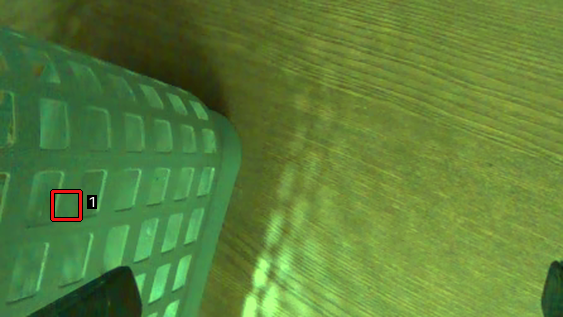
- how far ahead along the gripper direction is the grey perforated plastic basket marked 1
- 88 mm.
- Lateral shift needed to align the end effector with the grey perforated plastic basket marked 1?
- Left by 131 mm.
